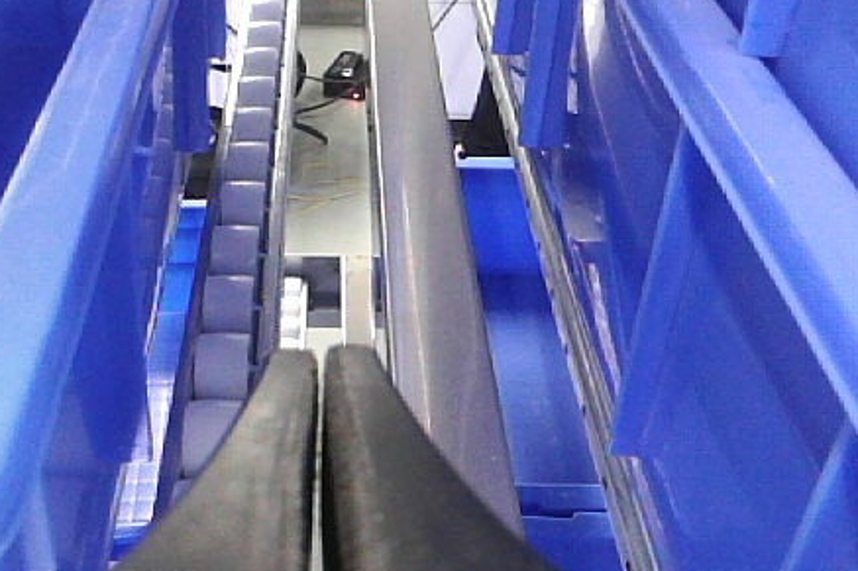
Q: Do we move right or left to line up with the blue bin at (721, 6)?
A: Looks like right.
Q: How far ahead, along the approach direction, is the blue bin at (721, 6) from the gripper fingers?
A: Roughly 17.6 centimetres.
